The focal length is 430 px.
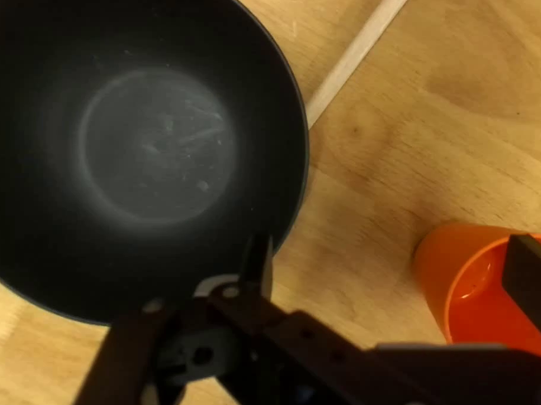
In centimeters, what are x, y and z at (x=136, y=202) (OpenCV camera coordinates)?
(-8.2, 0.0, 27.7)

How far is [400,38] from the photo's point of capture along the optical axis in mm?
261

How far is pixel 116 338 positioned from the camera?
99mm

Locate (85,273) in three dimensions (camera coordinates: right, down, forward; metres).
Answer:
(-0.099, 0.039, 0.245)

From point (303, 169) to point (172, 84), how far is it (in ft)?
0.35

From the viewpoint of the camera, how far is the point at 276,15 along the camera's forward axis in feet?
0.85

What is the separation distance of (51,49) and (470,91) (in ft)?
0.79

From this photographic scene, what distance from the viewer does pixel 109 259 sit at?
0.848ft

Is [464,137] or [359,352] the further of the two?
[464,137]

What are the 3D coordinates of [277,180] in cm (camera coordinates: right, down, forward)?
(0.4, -1.2, 23.6)

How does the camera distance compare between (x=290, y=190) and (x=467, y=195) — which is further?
(x=467, y=195)

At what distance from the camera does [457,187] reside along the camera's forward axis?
0.27 metres

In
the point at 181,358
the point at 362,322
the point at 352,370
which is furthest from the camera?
the point at 362,322

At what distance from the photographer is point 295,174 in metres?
0.21

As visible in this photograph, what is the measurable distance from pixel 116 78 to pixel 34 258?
0.361 ft

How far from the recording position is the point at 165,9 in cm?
22.3

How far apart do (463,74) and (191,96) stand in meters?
0.17

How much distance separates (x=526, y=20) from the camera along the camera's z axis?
0.843 ft

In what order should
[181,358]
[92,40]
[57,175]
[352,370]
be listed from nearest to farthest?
[352,370] < [181,358] < [92,40] < [57,175]

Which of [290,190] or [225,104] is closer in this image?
[290,190]

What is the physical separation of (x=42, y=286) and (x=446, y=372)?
202mm

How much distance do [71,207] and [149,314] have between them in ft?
0.60

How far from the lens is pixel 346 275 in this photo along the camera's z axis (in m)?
0.28
